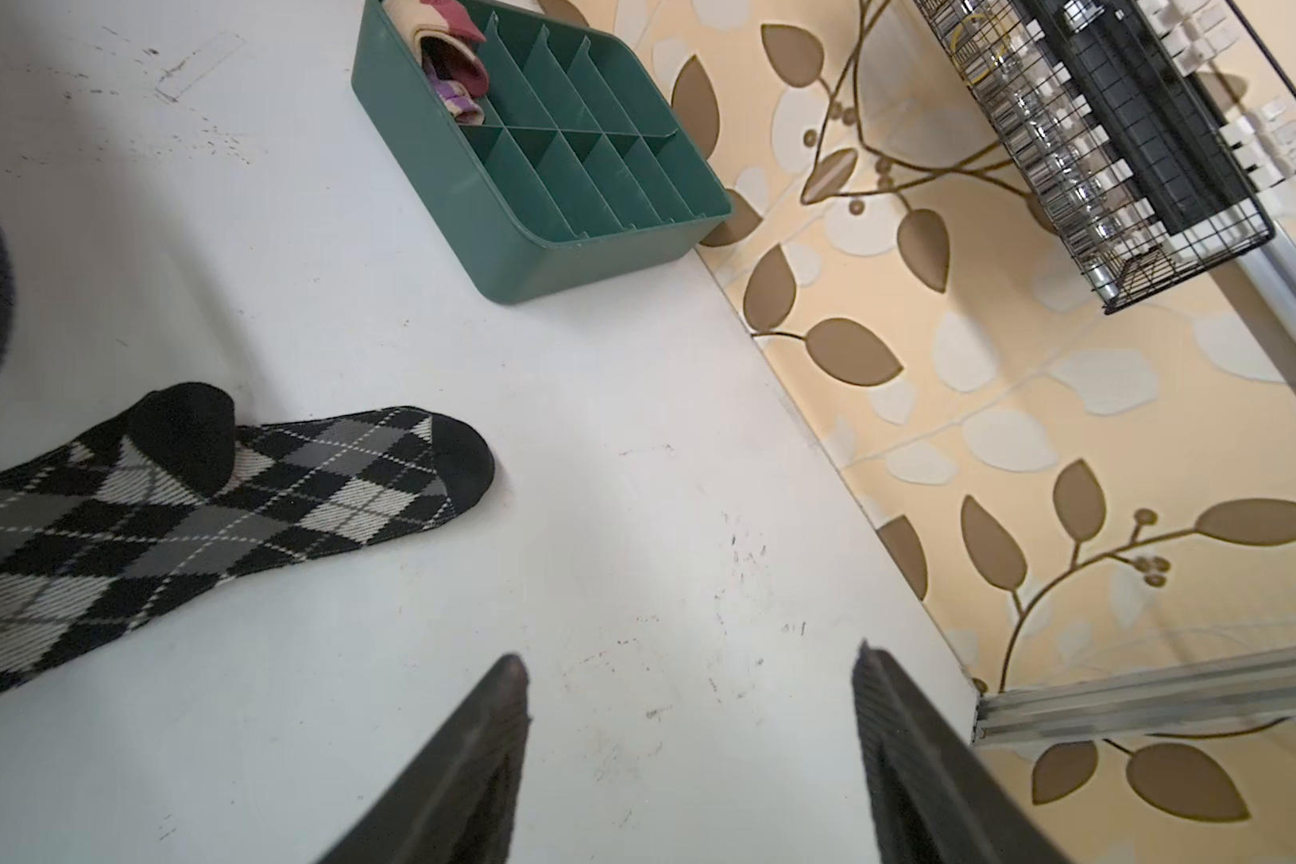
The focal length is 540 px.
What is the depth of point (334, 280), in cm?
34.4
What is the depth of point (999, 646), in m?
0.62
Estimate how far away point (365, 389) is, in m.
0.33
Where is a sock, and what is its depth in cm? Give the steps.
Pixel: (175, 502)
Edges: (124, 412), (200, 594)
Apparent span = √((200 − 124)² + (594 − 412)²) = 197 px
Physical span ≈ 8.5 cm
Depth = focal length × physical span / apparent span = 540 × 8.5 / 197 = 23.3 cm
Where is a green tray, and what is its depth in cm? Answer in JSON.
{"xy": [577, 191], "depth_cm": 46.9}
